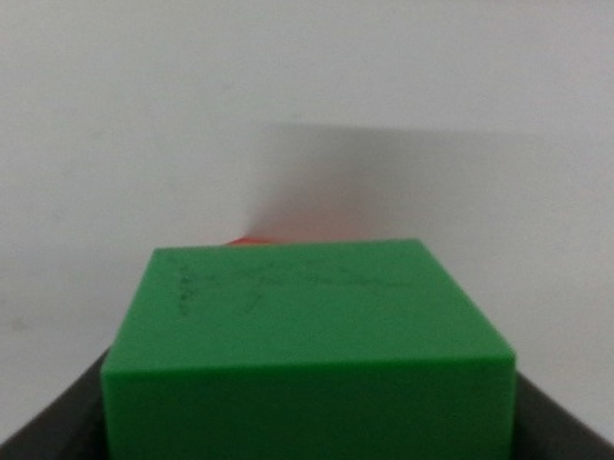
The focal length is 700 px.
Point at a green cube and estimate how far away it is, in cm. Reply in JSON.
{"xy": [308, 362], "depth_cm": 8.4}
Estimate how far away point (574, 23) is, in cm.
26.0
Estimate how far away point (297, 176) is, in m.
0.273
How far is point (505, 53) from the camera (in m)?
0.263
